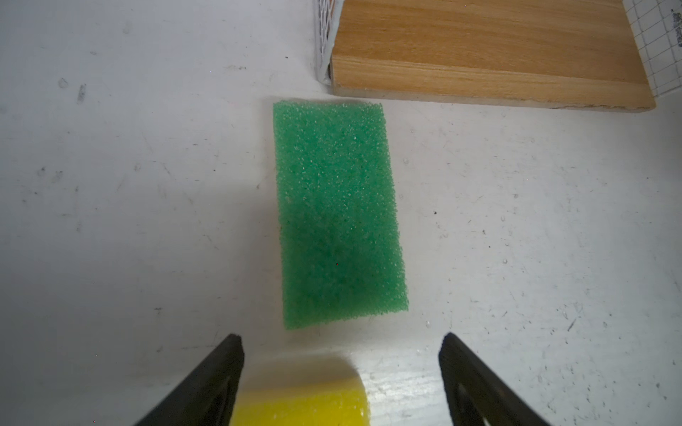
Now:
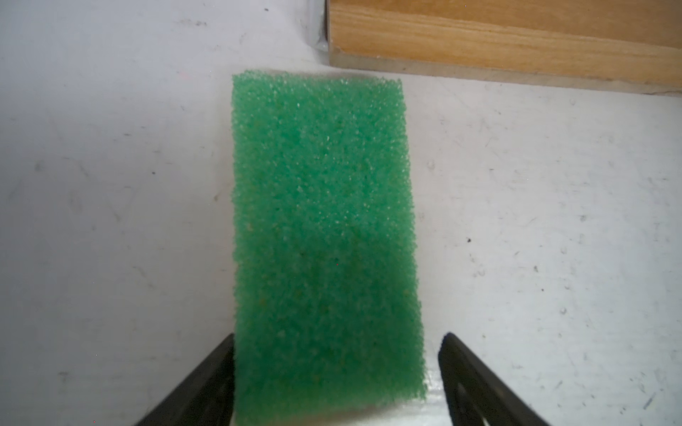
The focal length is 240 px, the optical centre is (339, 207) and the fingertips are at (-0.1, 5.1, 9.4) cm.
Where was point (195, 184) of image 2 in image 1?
[243, 177]
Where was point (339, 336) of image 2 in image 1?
[349, 270]
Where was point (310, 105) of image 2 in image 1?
[323, 122]
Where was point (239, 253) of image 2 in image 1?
[283, 216]
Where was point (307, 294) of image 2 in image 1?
[327, 243]
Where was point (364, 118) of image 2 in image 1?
[359, 129]
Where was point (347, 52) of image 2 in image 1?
[345, 86]
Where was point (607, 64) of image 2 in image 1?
[521, 89]
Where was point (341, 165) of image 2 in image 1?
[345, 160]
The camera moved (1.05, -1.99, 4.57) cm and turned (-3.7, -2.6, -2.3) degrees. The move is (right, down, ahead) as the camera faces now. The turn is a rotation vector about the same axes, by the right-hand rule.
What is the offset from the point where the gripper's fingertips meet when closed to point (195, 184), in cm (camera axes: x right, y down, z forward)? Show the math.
In image 1: (243, 177)
Lens distortion: small
With the camera's turn undone = (243, 177) rotated by (3.7, 2.6, 2.3) degrees = (256, 158)
Parallax in x = 256 - 195 = 61 px
Pixels from centre = 256 - 339 = -83 px
Depth = (focal length × move right - pixels from centre × move ahead) / parallax = (240 × 1.05 - (-83) × 4.57) / 61 = (252 - (-379.31)) / 61 = 631.31 / 61 = 10.3 cm
Right of the camera = (x - centre x) × depth / focal length = (195 - 339) × 10.3 / 240 = -6.2 cm
Down from the camera = (y - centre y) × depth / focal length = (184 - 207) × 10.3 / 240 = -1.0 cm
From the fingertips = (right, down, depth) - fingertips = (-6.2, -1.0, 10.3) - (-0.1, 5.1, 9.4) = (-6.1, -6.1, 0.9) cm
Between the fingers? no
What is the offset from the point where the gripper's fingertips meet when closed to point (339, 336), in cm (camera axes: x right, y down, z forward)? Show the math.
In image 1: (349, 270)
Lens distortion: small
With the camera's turn undone = (349, 270) rotated by (3.7, 2.6, 2.3) degrees = (358, 254)
Parallax in y = 254 - 336 = -82 px
Pixels from centre = 254 - 207 = 47 px
Depth = (focal length × move down - pixels from centre × move ahead) / parallax = (240 × (-1.99) - 47 × 4.57) / (-82) = (-477.6 - 214.79) / (-82) = -692.39 / (-82) = 8.4 cm
Right of the camera ≈ 0.0 cm
Down from the camera ≈ 4.2 cm
From the fingertips = (right, down, depth) - fingertips = (0.0, 4.2, 8.4) - (-0.1, 5.1, 9.4) = (0.1, -0.9, -1.0) cm
Between the fingers? maybe
